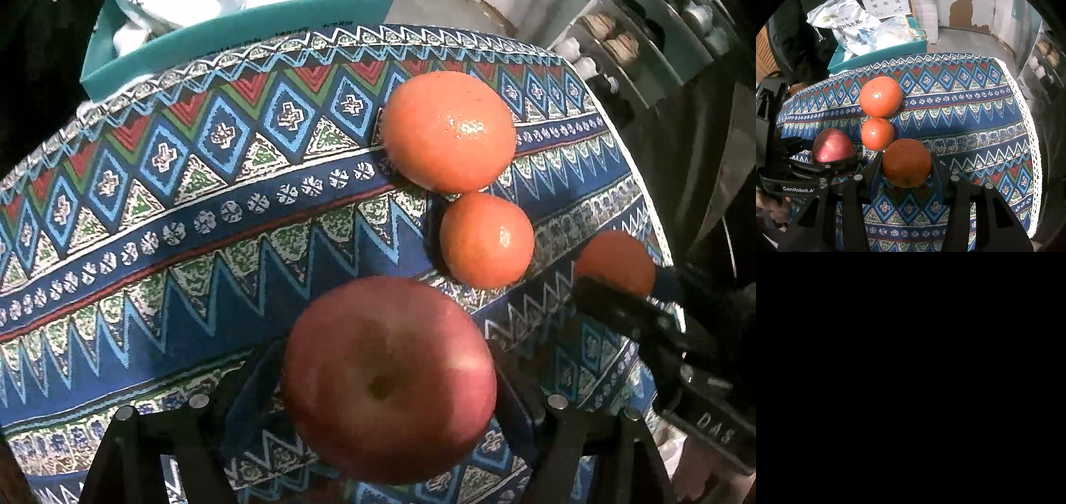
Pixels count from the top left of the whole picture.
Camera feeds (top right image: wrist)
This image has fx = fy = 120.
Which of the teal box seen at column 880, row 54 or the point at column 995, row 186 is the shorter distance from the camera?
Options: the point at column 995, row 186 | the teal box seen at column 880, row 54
the point at column 995, row 186
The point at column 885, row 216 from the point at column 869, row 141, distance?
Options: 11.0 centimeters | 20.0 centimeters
11.0 centimeters
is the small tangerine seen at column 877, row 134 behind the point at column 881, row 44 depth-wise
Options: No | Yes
No
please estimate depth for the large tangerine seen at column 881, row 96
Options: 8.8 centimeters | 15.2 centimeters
15.2 centimeters
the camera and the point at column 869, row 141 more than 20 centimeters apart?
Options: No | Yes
No
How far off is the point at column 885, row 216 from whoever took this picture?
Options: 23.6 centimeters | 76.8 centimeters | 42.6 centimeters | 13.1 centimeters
13.1 centimeters
